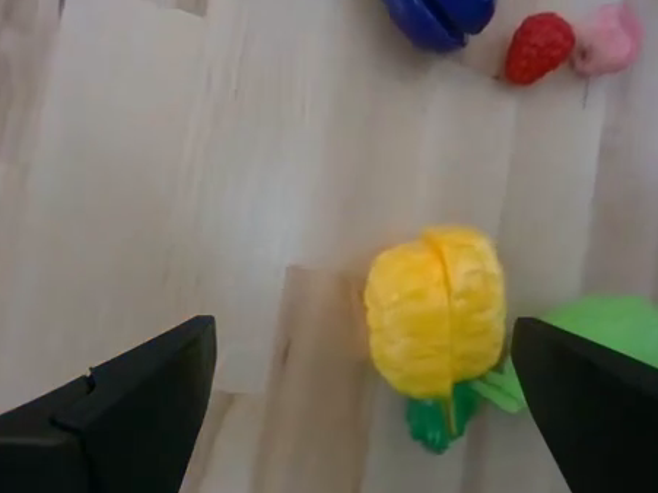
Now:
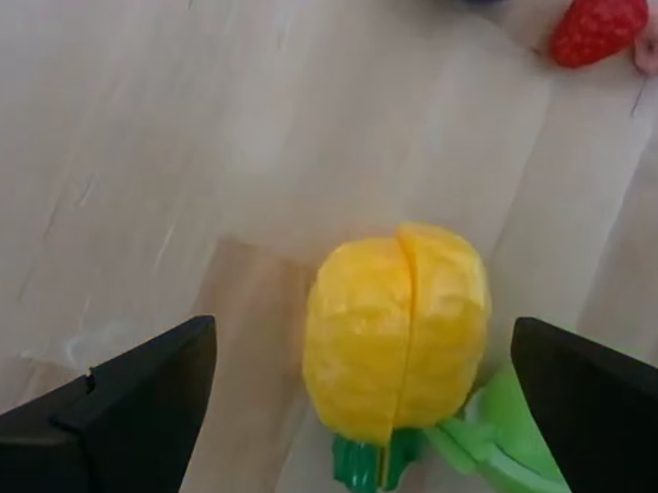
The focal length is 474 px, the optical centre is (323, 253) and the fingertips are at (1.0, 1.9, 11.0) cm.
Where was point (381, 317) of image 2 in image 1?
[425, 296]
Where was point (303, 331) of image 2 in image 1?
[365, 325]
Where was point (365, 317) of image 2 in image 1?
[413, 298]
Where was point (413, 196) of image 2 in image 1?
[427, 204]
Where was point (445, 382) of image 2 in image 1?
[482, 337]
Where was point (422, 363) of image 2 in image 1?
[462, 325]
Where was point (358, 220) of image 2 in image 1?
[390, 231]
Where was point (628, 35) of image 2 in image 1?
[562, 54]
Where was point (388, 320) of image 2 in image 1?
[431, 297]
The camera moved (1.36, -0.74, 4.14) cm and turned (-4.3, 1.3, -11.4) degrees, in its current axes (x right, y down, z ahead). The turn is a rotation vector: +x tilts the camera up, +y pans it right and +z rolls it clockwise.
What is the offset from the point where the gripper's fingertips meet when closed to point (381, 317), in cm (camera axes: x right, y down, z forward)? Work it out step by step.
Same point in image 1: (425, 296)
Lens distortion: small
With the camera's turn undone = (425, 296) rotated by (4.3, -1.3, 11.4) degrees = (406, 278)
Disparity in y = 278 - 317 = -39 px
Pixels from centre = 278 - 253 = 25 px
Depth = (focal length * move down - pixels from centre * move ahead) / disparity = (474 * (-0.74) - 25 * 4.14) / (-39) = (-350.76 - 103.5) / (-39) = -454.26 / (-39) = 11.6 cm
Right of the camera = (x - centre x) * depth / focal length = (381 - 323) * 11.6 / 474 = 1.4 cm
Down from the camera = (y - centre y) * depth / focal length = (317 - 253) * 11.6 / 474 = 1.6 cm
From the fingertips = (right, down, depth) - fingertips = (1.4, 1.6, 11.6) - (1.0, 1.9, 11.0) = (0.4, -0.3, 0.6) cm
Would closing now pinch that exact spot? maybe
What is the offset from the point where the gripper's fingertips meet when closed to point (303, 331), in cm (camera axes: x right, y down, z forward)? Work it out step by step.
Same point in image 1: (365, 325)
Lens distortion: small
With the camera's turn undone = (365, 325) rotated by (4.3, -1.3, 11.4) degrees = (343, 295)
Disparity in x = 343 - 303 = 40 px
Pixels from centre = 343 - 323 = 20 px
Depth = (focal length * move right - pixels from centre * move ahead) / disparity = (474 * 1.36 - 20 * 4.14) / 40 = (644.64 - 82.8) / 40 = 561.84 / 40 = 14.0 cm
Right of the camera = (x - centre x) * depth / focal length = (303 - 323) * 14.0 / 474 = -0.6 cm
Down from the camera = (y - centre y) * depth / focal length = (331 - 253) * 14.0 / 474 = 2.3 cm
From the fingertips = (right, down, depth) - fingertips = (-0.6, 2.3, 14.0) - (1.0, 1.9, 11.0) = (-1.6, 0.4, 3.0) cm
Would closing now pinch that exact spot? no
